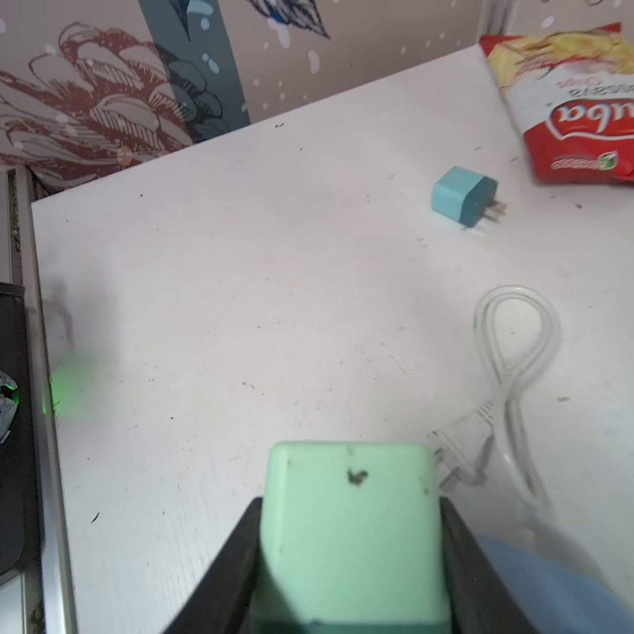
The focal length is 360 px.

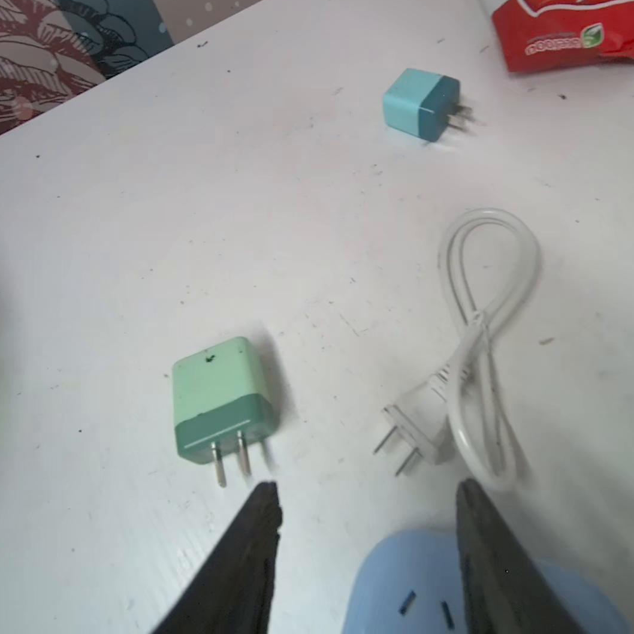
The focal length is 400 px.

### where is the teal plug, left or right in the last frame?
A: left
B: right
B: right

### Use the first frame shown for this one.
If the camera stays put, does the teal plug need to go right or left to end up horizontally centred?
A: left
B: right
A: left

